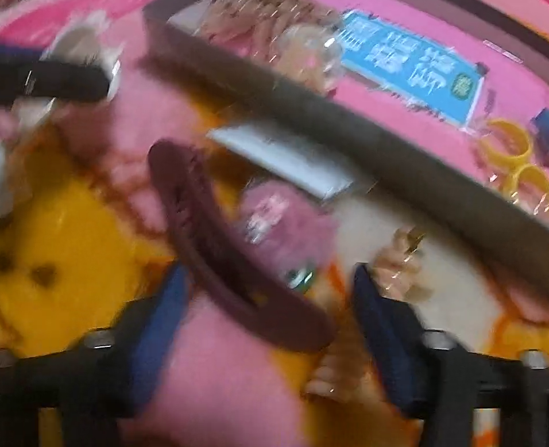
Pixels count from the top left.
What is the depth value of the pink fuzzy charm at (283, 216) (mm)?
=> 123
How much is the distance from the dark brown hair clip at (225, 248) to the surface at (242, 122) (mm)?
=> 83
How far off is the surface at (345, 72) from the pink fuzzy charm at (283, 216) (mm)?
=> 135
